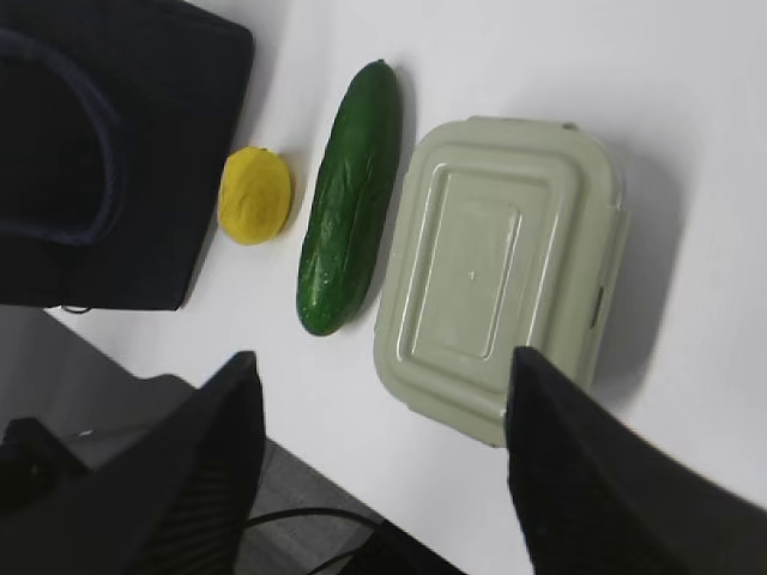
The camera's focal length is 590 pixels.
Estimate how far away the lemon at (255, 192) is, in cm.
39.7
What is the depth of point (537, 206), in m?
0.244
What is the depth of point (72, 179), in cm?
35.9
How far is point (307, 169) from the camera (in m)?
0.405
